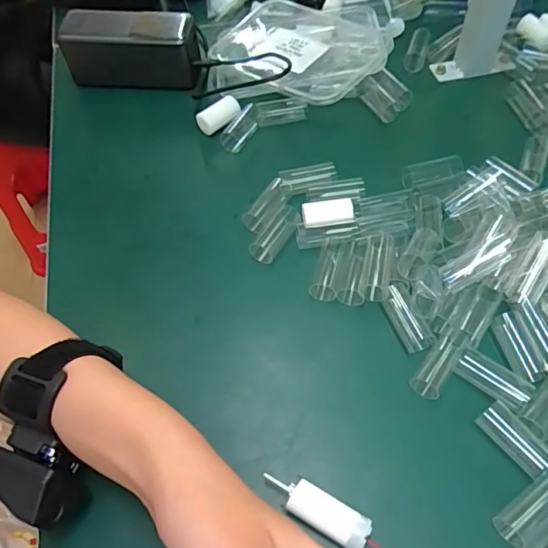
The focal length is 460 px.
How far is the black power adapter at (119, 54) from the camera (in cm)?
47.4
